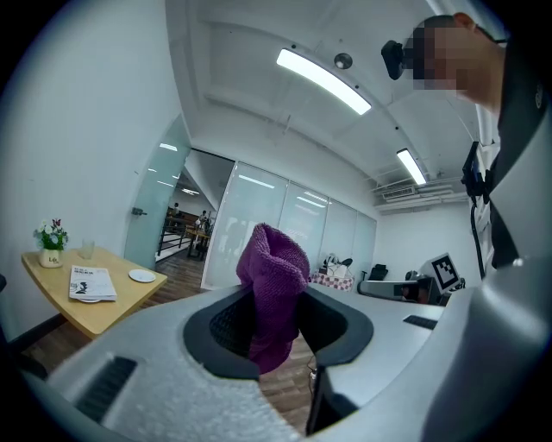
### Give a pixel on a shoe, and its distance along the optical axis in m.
No shoe in view.

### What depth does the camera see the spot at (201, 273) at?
2.52 m.

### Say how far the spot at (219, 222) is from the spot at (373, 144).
3.53 m.

